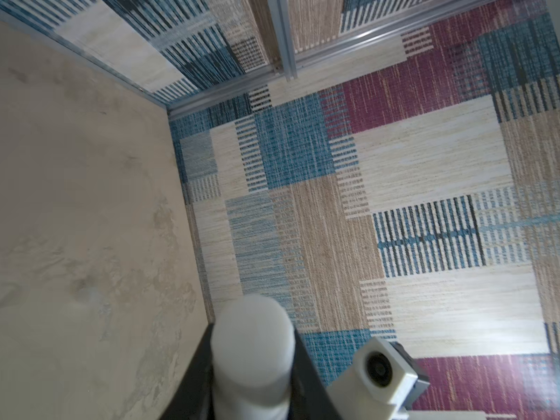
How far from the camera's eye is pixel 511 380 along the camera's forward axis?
0.631 meters

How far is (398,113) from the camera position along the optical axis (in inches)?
24.58

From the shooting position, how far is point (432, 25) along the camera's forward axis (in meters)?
0.604

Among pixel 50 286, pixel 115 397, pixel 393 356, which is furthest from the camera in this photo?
pixel 115 397

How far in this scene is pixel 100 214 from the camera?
1.259ft

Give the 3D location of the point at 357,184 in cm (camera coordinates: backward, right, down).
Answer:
(-64.9, 20.0, -6.5)

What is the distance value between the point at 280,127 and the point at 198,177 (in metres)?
0.295

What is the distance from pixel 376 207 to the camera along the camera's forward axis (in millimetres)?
645

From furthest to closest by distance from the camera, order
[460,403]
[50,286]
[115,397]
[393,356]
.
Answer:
[460,403] → [115,397] → [50,286] → [393,356]

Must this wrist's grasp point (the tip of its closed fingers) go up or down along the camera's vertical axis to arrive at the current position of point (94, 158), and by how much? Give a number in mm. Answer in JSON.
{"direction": "up", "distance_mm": 136}

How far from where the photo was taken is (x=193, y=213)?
735mm

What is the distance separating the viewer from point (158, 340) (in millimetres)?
470

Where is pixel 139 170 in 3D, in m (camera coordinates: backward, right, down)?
(-0.498, -0.321, -0.084)

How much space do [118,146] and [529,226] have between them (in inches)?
35.76

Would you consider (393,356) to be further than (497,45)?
No

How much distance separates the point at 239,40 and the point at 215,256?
0.555 meters

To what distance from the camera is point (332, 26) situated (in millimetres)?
557

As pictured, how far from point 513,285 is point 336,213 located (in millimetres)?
408

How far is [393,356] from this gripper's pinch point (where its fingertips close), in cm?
14.6

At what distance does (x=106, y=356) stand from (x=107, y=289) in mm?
96

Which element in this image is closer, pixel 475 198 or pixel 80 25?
pixel 80 25

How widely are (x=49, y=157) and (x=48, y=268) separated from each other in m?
0.155

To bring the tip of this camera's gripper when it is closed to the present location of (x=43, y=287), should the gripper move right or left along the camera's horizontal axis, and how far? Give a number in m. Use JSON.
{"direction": "left", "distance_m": 0.303}

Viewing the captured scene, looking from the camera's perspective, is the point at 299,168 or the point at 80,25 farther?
the point at 299,168

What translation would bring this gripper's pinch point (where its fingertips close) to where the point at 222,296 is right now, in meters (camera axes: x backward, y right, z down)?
(-0.641, -0.175, 0.206)

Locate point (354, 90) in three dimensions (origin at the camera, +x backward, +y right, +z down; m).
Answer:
(-0.637, 0.190, -0.295)

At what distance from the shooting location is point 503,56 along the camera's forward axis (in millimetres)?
586
